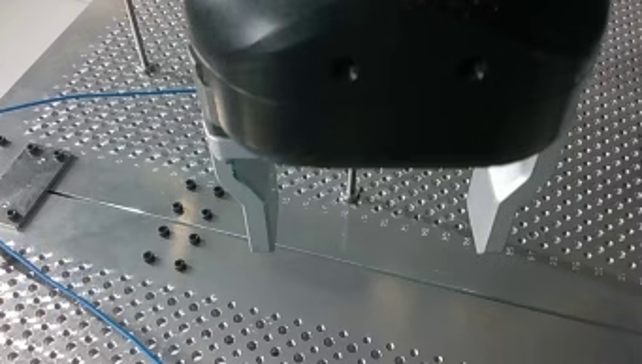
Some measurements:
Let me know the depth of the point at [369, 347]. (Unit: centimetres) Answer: 46.8 centimetres
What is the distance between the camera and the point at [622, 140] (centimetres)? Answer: 63.2 centimetres
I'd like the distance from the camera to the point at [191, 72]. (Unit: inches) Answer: 27.3 inches
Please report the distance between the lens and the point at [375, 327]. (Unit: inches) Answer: 18.9 inches
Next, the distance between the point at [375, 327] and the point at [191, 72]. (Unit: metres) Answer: 0.388 metres
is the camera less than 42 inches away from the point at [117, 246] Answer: yes
